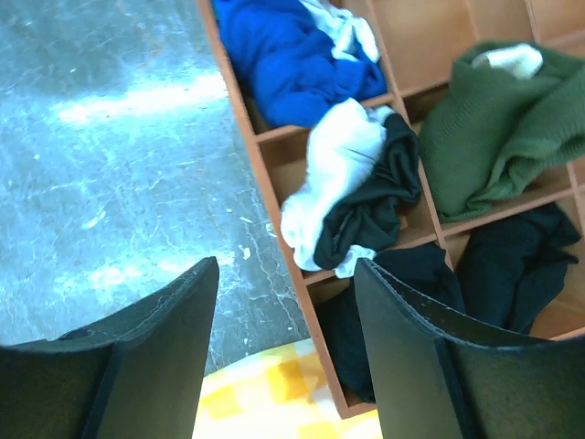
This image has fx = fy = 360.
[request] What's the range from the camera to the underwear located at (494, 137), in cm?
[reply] 18.0
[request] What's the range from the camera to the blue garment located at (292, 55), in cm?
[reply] 19.1
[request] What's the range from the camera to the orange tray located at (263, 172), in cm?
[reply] 19.8
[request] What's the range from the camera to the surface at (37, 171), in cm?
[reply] 24.1
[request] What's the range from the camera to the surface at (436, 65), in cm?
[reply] 23.9
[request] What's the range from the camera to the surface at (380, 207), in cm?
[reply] 20.0
